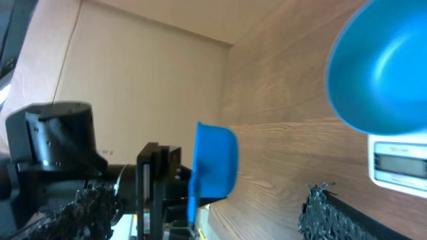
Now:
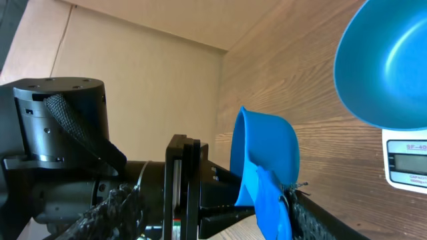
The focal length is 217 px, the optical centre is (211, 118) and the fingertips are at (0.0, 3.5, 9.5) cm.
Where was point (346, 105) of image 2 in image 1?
[336, 109]
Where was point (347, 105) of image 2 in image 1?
[337, 109]
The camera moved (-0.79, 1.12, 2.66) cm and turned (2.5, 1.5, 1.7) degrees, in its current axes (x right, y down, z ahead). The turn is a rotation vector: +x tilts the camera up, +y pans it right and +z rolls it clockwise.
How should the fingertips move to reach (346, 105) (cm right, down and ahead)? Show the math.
Match in image 1: (336, 109)
Lens distortion: small
With the camera's turn undone = (336, 109) rotated by (-2.5, -1.5, -1.7) degrees = (328, 115)
Disparity in x = 328 − 346 = -18 px
Pixels from centre = 328 − 211 = 117 px
Depth = (focal length × move right − pixels from centre × move ahead) ÷ disparity = (217 × (-0.79) − 117 × 2.66) ÷ (-18) = (-171.43 − 311.22) ÷ (-18) = -482.65 ÷ (-18) = 26.8 cm
Right of the camera ≈ 16.8 cm
Down from the camera ≈ -1.7 cm
From the fingertips = (right, down, depth) − fingertips = (16.8, -1.7, 26.8) − (0.0, 3.5, 9.5) = (16.8, -5.2, 17.3) cm
Is that point where the fingertips would close? no
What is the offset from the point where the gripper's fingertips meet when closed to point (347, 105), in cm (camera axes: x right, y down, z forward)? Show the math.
Match in image 1: (337, 109)
Lens distortion: small
With the camera's turn undone = (337, 109) rotated by (-2.5, -1.5, -1.7) degrees = (329, 115)
Disparity in x = 329 − 347 = -18 px
Pixels from centre = 329 − 211 = 118 px
Depth = (focal length × move right − pixels from centre × move ahead) ÷ disparity = (217 × (-0.79) − 118 × 2.66) ÷ (-18) = (-171.43 − 313.88) ÷ (-18) = -485.31 ÷ (-18) = 27.0 cm
Right of the camera ≈ 17.1 cm
Down from the camera ≈ -1.7 cm
From the fingertips = (right, down, depth) − fingertips = (17.1, -1.7, 27.0) − (0.0, 3.5, 9.5) = (17.1, -5.2, 17.5) cm
Is that point where the fingertips would close? no
